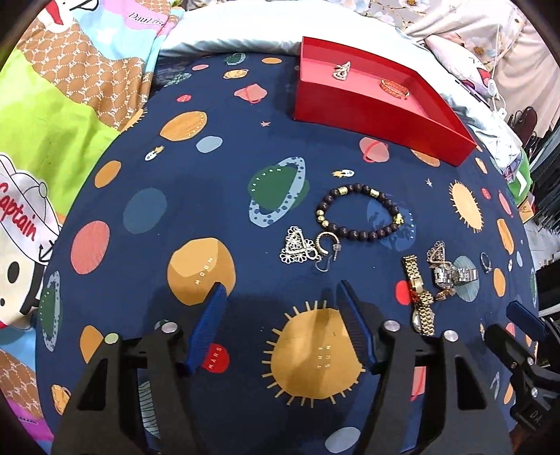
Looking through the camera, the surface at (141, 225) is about 14.0 centimeters away.
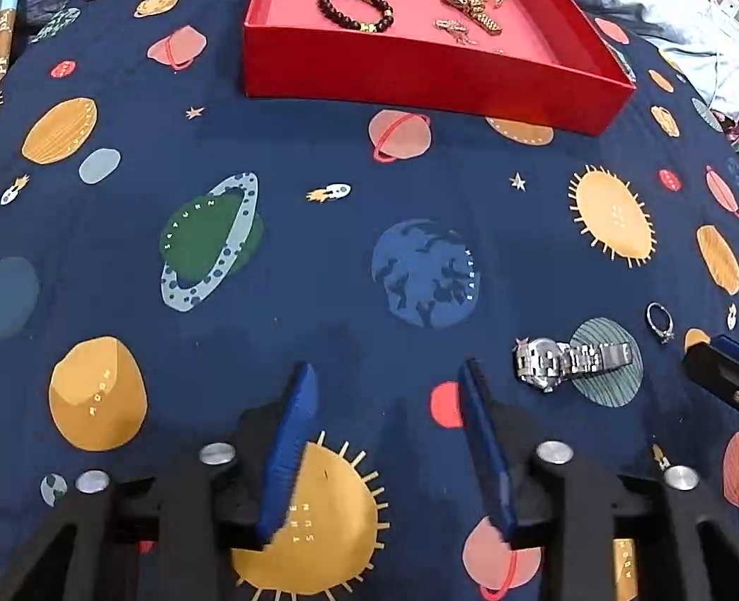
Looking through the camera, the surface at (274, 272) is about 18.5 centimeters away.
